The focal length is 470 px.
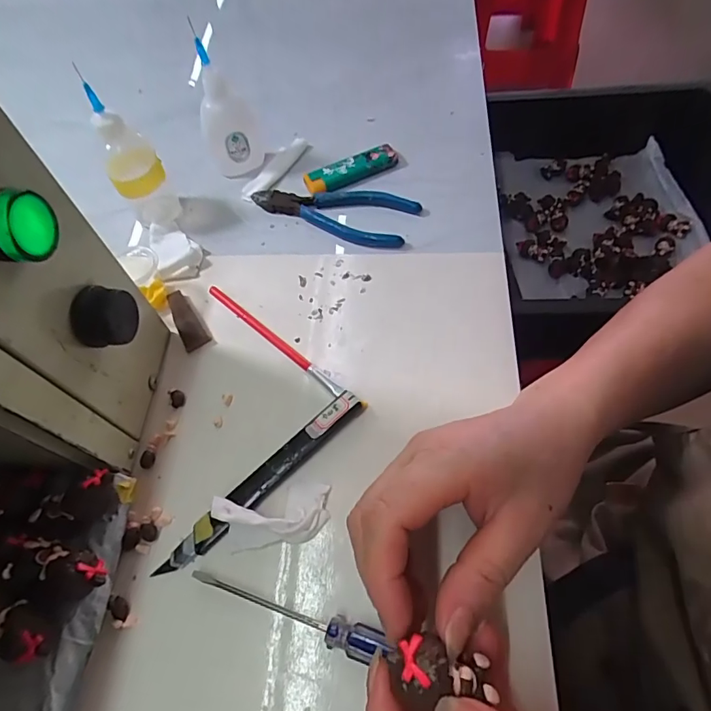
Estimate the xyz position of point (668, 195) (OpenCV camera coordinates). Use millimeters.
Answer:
(461, -235, 698)

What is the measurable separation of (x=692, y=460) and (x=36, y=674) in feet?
1.15

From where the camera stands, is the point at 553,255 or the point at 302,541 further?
the point at 553,255

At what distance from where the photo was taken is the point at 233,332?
1.078 ft

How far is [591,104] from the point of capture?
0.69m

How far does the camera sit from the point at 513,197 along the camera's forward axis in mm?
739

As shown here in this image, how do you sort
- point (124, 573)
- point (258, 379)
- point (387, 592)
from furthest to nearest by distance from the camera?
point (258, 379) > point (124, 573) > point (387, 592)

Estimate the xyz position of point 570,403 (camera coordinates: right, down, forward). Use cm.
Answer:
(10.6, 2.4, 23.5)

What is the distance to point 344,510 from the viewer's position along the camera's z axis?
0.873 ft

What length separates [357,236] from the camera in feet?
1.17

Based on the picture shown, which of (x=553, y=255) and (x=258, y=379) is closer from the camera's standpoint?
(x=258, y=379)

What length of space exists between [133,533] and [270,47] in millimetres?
437

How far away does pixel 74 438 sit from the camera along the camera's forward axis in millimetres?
235

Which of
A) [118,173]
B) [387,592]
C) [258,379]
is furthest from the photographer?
[118,173]

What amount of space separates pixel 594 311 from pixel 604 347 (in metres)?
0.27

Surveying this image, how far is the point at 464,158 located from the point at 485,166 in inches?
0.74

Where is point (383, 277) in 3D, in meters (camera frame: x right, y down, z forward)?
(0.020, -0.057, 0.344)

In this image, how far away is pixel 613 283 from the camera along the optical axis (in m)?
0.65

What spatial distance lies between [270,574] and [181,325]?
0.569 ft

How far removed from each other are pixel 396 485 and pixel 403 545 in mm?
23

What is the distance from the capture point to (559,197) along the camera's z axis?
0.72m

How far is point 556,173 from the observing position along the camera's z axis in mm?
746

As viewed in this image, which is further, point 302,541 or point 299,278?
point 299,278
